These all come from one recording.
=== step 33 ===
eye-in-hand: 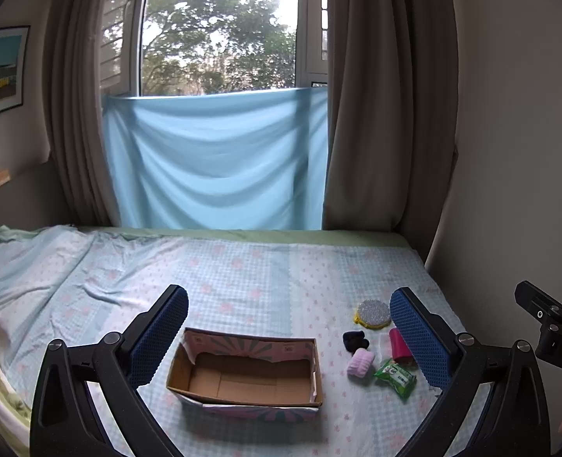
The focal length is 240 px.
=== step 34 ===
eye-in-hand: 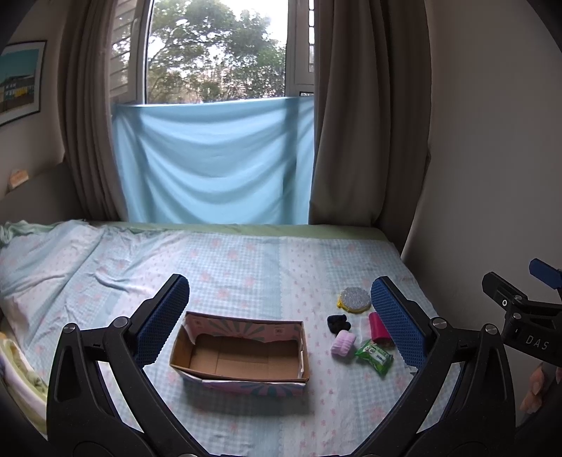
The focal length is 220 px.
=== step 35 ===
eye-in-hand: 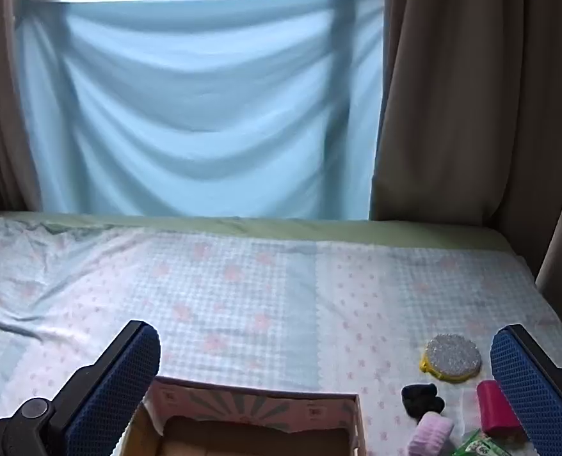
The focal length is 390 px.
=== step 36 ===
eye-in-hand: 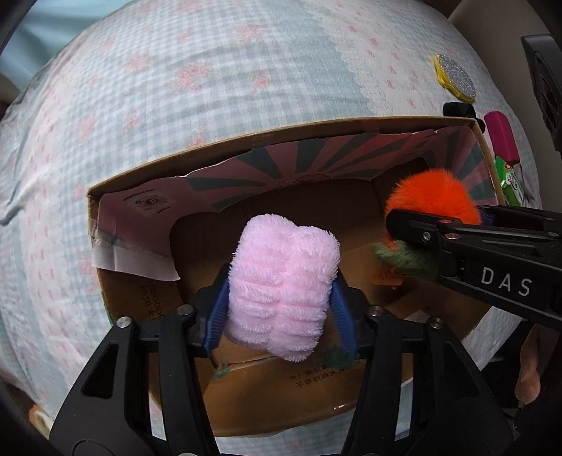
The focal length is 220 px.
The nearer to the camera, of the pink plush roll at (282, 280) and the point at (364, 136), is the pink plush roll at (282, 280).
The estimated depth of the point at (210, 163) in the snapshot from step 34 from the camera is 115.3 cm.
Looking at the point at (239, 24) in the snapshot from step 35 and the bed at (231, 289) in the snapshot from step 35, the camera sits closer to the bed at (231, 289) in the snapshot from step 35.
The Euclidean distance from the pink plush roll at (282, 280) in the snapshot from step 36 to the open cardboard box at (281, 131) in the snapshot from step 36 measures 7.4 cm.
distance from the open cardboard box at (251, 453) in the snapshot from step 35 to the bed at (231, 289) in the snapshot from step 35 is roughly 38.9 cm
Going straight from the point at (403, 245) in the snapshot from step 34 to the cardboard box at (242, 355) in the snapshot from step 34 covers 99.9 cm.
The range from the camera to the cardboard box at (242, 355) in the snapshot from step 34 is 49.2 cm.
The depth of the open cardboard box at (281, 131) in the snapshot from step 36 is 10.7 cm.
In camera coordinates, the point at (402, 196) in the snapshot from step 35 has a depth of 105.7 cm.
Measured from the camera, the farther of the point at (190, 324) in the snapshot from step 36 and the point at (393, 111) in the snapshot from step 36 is the point at (393, 111) in the snapshot from step 36.
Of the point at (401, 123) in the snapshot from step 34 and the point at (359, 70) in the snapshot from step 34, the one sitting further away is the point at (401, 123) in the snapshot from step 34.
